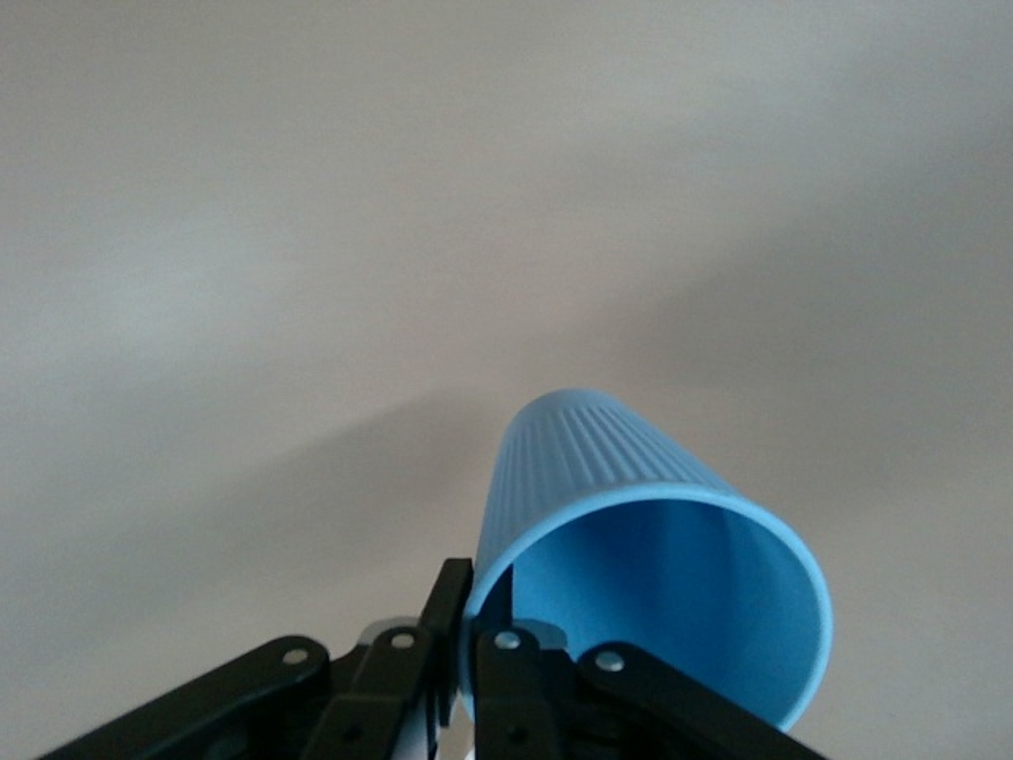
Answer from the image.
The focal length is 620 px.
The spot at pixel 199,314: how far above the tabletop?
0.0 cm.
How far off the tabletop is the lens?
34.4 cm.
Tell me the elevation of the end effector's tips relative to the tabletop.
20.0 cm.
